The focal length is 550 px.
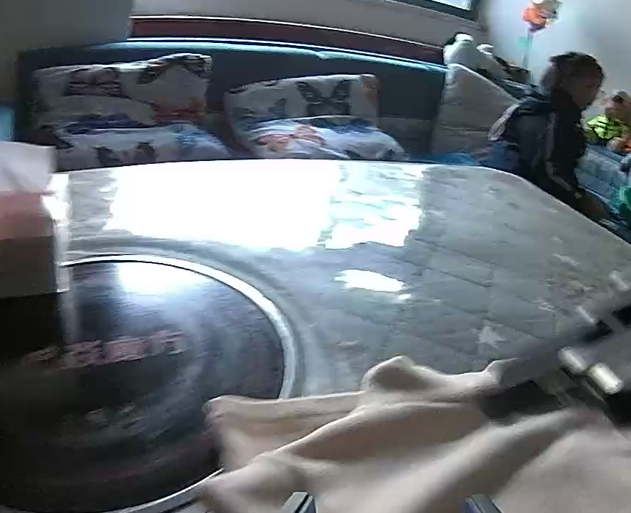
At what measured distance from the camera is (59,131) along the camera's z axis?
153.0 centimetres

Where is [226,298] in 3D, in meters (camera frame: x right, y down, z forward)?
(-0.060, 0.027, 0.359)

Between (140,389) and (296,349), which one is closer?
(140,389)

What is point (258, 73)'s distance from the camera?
6.398 feet

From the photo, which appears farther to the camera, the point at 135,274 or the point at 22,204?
the point at 135,274

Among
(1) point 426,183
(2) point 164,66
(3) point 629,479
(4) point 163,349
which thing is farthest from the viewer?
(2) point 164,66

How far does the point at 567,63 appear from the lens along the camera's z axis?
5.498 feet

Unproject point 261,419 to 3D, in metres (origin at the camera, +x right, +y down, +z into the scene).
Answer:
(-0.026, 0.074, 0.240)

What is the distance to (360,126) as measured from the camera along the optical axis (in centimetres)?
200.4

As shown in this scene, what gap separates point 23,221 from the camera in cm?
31.6

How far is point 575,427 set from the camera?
0.237 meters

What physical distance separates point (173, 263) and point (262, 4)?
97.37 inches

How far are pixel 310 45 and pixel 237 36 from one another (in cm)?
31.5

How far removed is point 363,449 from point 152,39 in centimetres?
200.0

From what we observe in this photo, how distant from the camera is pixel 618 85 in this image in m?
2.255

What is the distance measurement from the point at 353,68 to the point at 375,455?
2.087 meters

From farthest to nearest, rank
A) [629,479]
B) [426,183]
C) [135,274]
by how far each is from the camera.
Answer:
[426,183] → [135,274] → [629,479]

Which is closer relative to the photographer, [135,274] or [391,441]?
[391,441]

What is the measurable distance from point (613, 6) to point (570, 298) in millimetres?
2549

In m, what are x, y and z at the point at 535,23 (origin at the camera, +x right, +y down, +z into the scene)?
(1.042, -1.237, 2.420)

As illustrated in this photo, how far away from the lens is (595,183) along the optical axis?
2129mm

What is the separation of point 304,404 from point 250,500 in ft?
0.277

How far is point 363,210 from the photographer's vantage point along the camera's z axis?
0.534m
